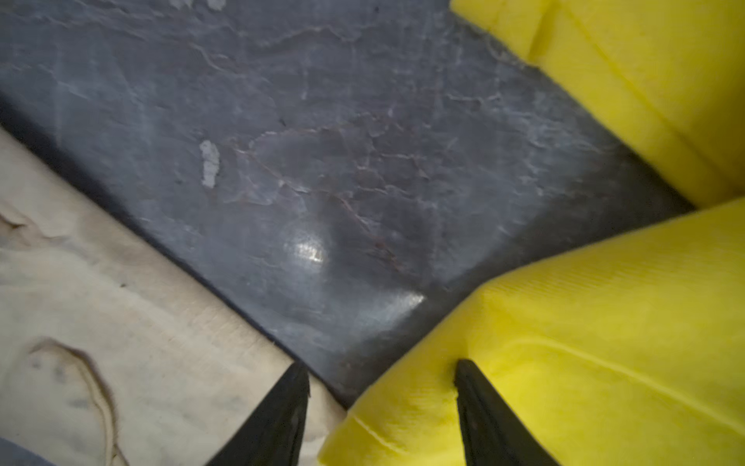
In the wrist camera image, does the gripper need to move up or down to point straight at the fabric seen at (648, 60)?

Direction: up.

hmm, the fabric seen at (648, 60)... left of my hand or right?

The answer is right.

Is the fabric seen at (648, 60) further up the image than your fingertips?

Yes.

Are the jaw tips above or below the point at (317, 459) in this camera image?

In the camera image, the jaw tips are above the point at (317, 459).

